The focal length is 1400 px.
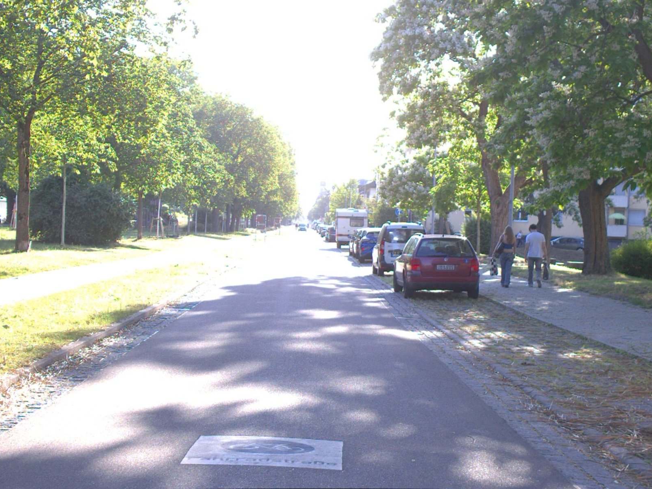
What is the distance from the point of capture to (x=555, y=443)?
1049 centimetres

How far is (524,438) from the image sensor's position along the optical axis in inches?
420

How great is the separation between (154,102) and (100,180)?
69.9ft

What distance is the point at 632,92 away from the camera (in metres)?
34.2

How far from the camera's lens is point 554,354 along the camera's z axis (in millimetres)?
18269

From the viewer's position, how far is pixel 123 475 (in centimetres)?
827

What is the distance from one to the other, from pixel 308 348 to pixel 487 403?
17.0 ft

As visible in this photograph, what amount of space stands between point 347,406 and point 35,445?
328 cm

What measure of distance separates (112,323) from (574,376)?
24.3ft

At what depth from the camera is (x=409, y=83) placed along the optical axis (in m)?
57.9

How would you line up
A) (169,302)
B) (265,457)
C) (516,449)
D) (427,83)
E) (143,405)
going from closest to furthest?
(265,457) → (516,449) → (143,405) → (169,302) → (427,83)

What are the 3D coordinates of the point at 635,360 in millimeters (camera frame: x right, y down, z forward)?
(3895, 1445, 17591)

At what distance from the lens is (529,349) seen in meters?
18.9

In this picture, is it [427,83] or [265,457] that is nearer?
[265,457]

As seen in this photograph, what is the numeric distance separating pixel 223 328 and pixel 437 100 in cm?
3985

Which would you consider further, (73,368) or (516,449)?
(73,368)

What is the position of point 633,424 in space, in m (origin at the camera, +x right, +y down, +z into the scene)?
(2.58, 1.49, 11.72)

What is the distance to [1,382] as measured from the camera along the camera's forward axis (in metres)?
12.3

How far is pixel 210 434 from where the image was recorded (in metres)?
9.92

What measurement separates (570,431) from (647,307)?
1791cm

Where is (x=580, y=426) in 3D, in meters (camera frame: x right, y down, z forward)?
(2.09, 1.48, 11.47)

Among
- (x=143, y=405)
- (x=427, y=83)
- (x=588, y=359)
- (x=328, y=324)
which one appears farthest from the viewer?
(x=427, y=83)

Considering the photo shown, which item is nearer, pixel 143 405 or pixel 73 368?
pixel 143 405
